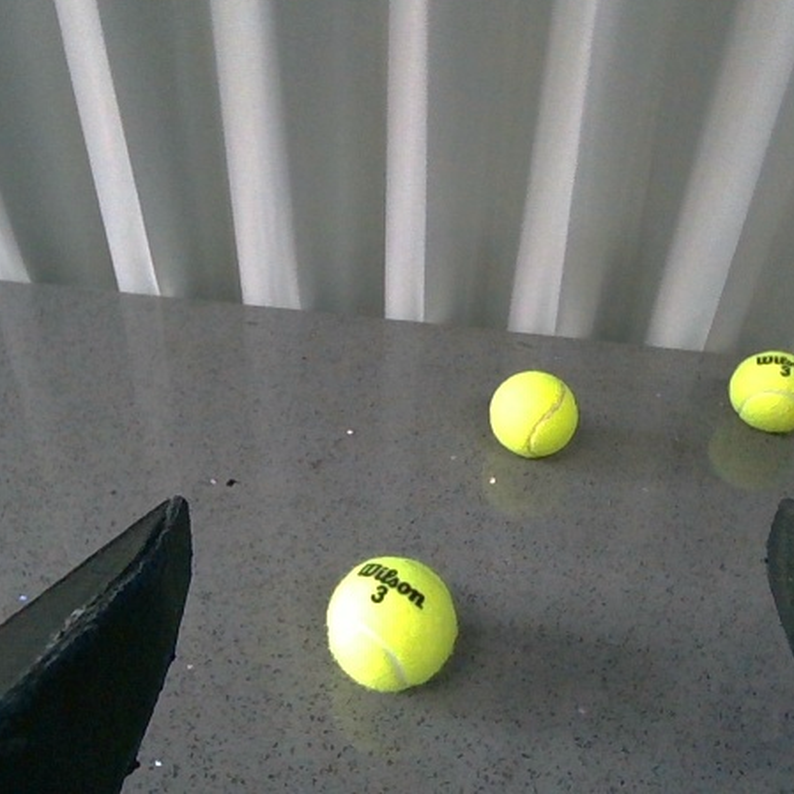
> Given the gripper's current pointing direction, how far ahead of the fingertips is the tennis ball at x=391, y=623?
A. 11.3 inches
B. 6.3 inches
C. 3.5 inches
B
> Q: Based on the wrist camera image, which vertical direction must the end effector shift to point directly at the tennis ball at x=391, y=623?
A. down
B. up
A
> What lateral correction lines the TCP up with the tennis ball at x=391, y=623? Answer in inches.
0.7 inches left
